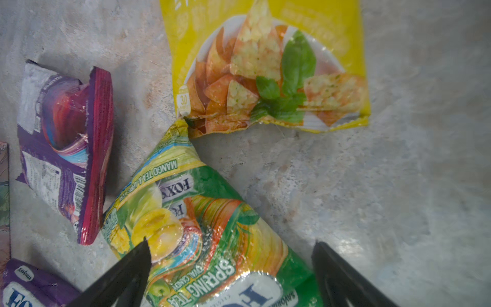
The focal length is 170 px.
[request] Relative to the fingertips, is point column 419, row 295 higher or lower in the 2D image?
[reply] Point column 419, row 295 is lower in the 2D image.
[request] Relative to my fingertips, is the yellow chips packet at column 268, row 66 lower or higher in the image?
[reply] In the image, the yellow chips packet at column 268, row 66 appears higher than the fingertips.
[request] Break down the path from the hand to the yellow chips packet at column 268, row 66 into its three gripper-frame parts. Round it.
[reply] Estimate: 2 cm to the right, 9 cm up and 3 cm forward.
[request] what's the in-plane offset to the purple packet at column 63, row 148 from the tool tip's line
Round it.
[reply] Move 13 cm to the left and 3 cm up.
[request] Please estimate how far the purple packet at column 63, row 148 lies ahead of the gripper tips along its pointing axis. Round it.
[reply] The purple packet at column 63, row 148 is 6 cm ahead.
